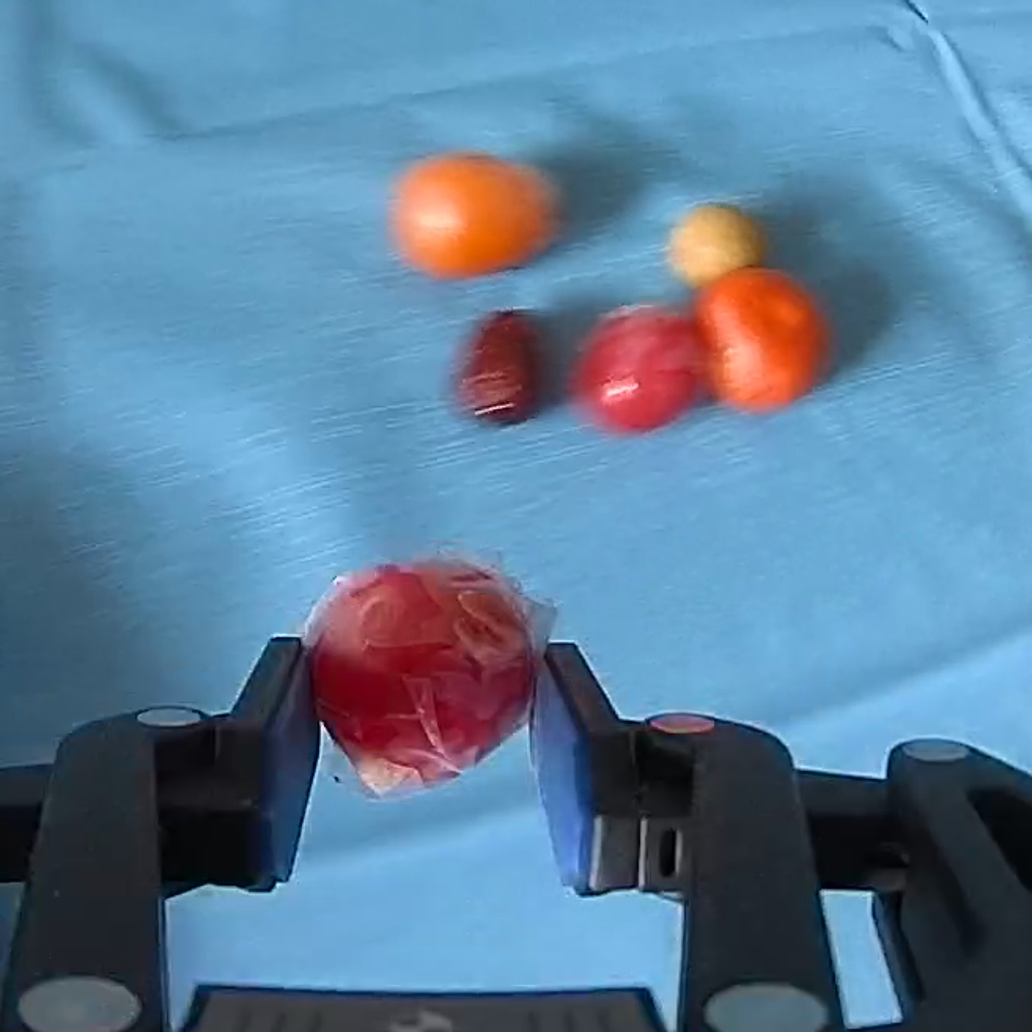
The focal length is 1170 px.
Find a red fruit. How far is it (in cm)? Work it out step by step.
Location: (641, 368)
Opposite edges: (632, 434), (650, 306)
Size in the image = sqrt((650 - 632)**2 + (434 - 306)**2) = 129 px
Physical size ~ 3.3 cm
Distance = focal length * physical size / size in the image = 1170 * 3.3 / 129 = 29.9 cm
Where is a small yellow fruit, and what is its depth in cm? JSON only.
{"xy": [719, 241], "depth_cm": 31.1}
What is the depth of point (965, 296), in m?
0.325
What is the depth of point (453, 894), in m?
0.237
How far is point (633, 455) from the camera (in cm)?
29.6
